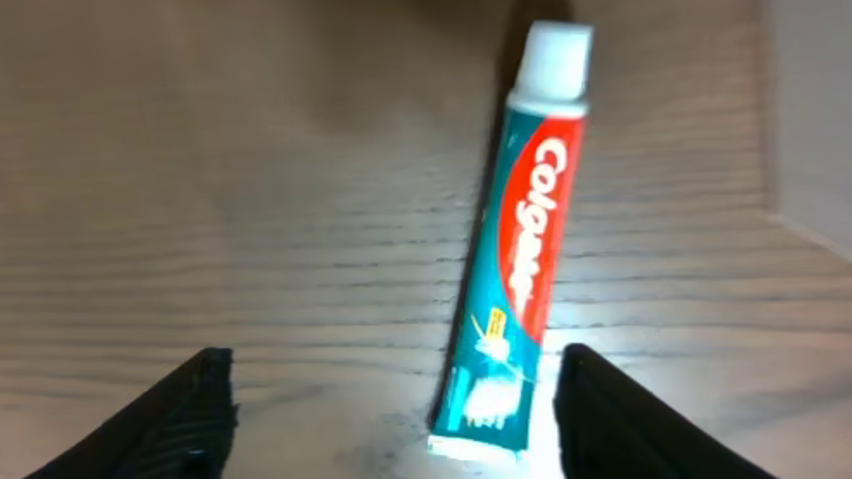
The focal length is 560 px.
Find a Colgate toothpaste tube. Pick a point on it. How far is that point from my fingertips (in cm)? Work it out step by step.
Where the fingertips would meet: at (376, 376), depth: about 9.5 cm
Colgate toothpaste tube: at (483, 417), depth: about 17.9 cm
Forward = object depth - fingertip depth = 17.9 - 9.5 = 8.4 cm
Right of the fingertips: about 3.4 cm
Down from the fingertips: about 4.3 cm
Total distance = sqrt(forward^2 + right^2 + down^2) = sqrt(8.4^2 + 3.4^2 + 4.3^2) = 10.0 cm
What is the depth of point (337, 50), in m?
0.172
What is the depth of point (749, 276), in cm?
17.3
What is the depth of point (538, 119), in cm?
15.1
